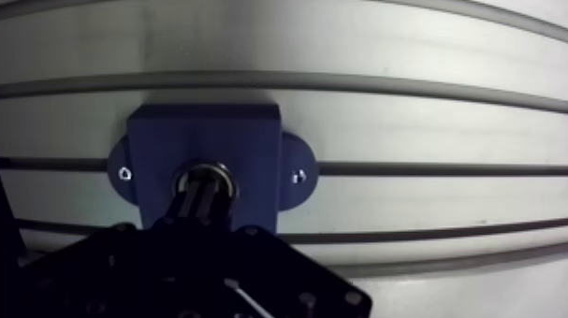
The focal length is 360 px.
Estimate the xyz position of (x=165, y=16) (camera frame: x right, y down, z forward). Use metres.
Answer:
(-0.059, -0.072, 0.164)

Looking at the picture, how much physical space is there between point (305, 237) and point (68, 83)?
17.6 centimetres

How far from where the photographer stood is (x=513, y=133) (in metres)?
0.20

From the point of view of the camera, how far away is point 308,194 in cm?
19.9

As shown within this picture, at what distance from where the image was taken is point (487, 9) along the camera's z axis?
174 mm

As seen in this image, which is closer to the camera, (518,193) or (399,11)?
(399,11)

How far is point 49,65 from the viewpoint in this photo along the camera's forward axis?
0.17m

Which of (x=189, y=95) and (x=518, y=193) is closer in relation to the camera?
(x=189, y=95)

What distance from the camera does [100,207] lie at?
0.680 ft

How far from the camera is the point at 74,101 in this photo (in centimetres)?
17.8

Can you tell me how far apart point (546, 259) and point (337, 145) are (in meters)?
0.23

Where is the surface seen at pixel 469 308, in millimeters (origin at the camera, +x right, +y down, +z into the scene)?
(157, 124, 253)

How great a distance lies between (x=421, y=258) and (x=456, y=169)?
0.07 m

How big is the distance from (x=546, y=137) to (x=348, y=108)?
154mm

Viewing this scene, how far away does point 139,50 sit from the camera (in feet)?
0.56

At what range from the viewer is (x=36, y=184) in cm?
19.8

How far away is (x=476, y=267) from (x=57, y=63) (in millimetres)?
317

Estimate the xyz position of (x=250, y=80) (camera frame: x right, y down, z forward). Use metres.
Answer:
(-0.018, -0.041, 0.186)

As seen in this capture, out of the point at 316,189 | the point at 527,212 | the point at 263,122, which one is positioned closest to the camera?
the point at 263,122

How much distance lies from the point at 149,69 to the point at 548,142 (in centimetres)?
26.5

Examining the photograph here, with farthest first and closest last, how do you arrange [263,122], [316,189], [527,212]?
[527,212]
[316,189]
[263,122]

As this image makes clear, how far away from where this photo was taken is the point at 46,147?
0.19 metres

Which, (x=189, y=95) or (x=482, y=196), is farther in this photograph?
(x=482, y=196)
